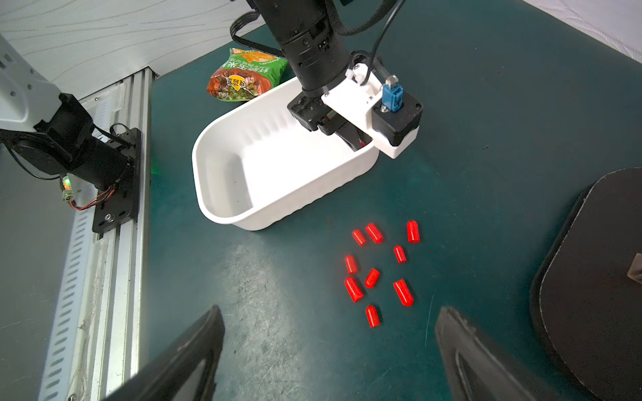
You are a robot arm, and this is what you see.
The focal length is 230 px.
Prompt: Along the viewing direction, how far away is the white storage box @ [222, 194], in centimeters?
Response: Depth: 32.4 centimetres.

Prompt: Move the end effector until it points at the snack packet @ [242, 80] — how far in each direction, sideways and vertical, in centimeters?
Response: About 14.9 centimetres to the left and 8.2 centimetres up.

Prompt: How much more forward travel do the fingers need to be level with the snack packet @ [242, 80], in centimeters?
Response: Roughly 37.2 centimetres ahead of the tips.

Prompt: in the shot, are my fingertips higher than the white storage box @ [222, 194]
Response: No.

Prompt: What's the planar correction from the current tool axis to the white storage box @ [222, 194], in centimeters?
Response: The sideways and vertical offset from the gripper's axis to the white storage box @ [222, 194] is 15.2 centimetres to the left and 5.5 centimetres down.

